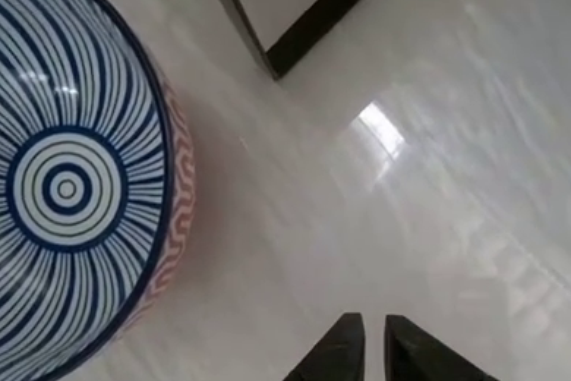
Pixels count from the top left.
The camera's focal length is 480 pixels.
Prompt: Distance of the bowl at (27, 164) from the lens?
a. 17.5cm
b. 9.0cm
c. 66.3cm
d. 34.1cm
Response: a

Prompt: How much do I need to move up or down, in my own frame, to center the gripper on the bowl?
a. up: 2.5cm
b. down: 2.5cm
Response: a

Prompt: Estimate how far the bowl sits to the left or right of the gripper tips.
a. right: 12.3cm
b. left: 12.3cm
Response: b

